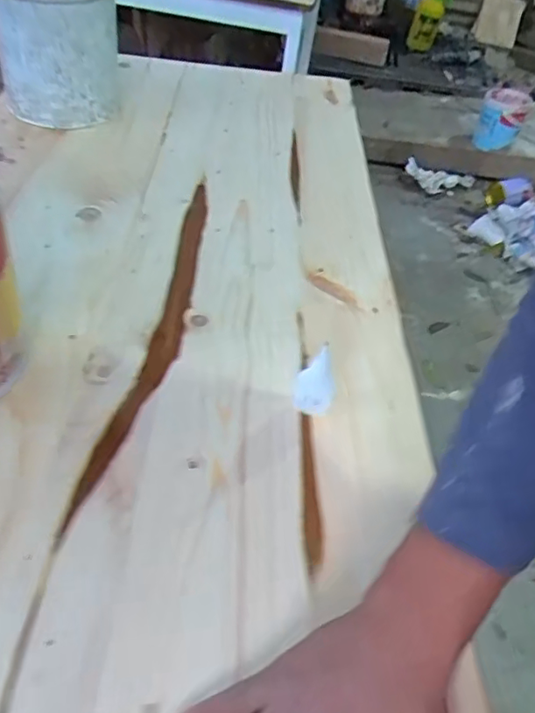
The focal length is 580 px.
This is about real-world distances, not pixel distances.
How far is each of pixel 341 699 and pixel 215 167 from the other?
704mm

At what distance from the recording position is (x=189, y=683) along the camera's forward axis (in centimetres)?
37.4

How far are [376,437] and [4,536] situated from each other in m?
0.31

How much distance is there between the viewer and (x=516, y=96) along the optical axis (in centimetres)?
246.5

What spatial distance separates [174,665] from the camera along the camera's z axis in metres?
0.38

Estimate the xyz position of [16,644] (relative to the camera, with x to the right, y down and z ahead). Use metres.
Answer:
(-0.162, 0.185, 0.373)

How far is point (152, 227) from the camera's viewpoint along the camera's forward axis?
73.5cm

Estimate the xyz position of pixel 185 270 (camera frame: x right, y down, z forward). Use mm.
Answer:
(-95, -99, 662)

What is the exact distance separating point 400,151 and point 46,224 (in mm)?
2238

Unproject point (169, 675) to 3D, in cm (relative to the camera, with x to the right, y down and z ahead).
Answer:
(-6.3, 20.5, 37.6)

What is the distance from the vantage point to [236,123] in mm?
986

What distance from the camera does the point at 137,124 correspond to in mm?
978

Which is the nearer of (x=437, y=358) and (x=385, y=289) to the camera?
(x=385, y=289)

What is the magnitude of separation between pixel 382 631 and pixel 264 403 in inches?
9.61

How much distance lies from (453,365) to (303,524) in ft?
4.52

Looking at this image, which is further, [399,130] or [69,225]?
[399,130]

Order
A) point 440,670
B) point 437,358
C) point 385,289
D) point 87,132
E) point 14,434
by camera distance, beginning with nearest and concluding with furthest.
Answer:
1. point 440,670
2. point 14,434
3. point 385,289
4. point 87,132
5. point 437,358

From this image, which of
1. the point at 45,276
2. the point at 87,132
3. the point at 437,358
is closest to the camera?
the point at 45,276

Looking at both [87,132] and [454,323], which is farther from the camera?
[454,323]

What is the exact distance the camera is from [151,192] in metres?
0.77

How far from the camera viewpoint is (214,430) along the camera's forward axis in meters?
0.51

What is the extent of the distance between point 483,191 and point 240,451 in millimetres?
2371

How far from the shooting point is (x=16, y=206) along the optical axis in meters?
0.70
